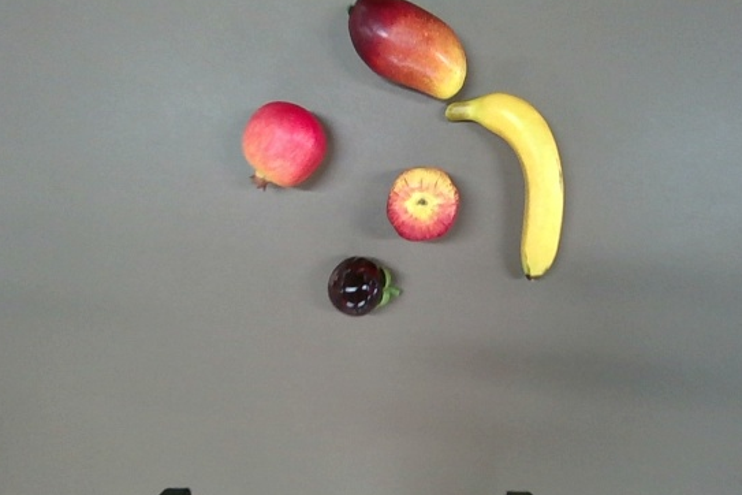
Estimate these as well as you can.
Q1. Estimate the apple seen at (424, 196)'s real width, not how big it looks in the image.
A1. roughly 6.6 cm

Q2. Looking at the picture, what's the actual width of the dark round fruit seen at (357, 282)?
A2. roughly 5.6 cm

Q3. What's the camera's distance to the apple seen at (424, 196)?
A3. roughly 49.1 cm

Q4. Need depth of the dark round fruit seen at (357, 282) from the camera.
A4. roughly 53.1 cm

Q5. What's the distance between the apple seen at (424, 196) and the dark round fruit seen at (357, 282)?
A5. roughly 10.8 cm

